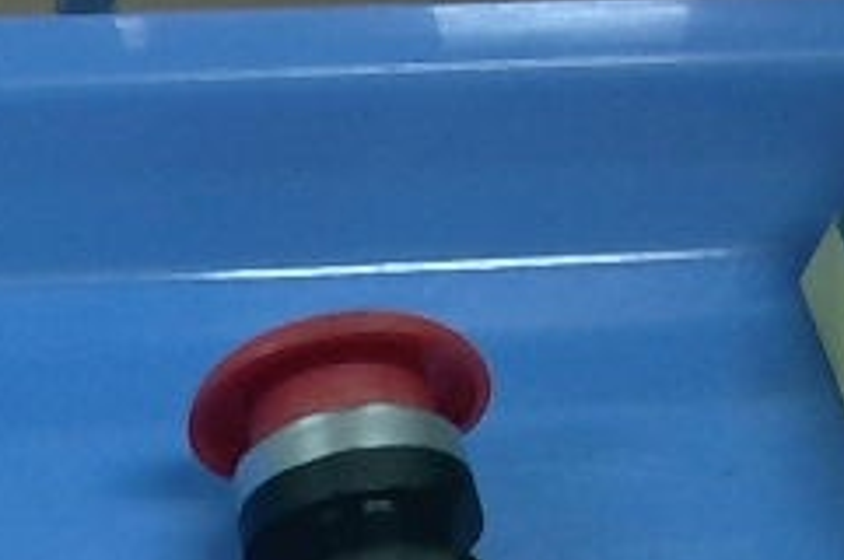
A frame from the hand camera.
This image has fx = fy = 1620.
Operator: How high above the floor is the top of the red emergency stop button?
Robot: about 0.037 metres
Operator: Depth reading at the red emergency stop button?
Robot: about 0.188 metres
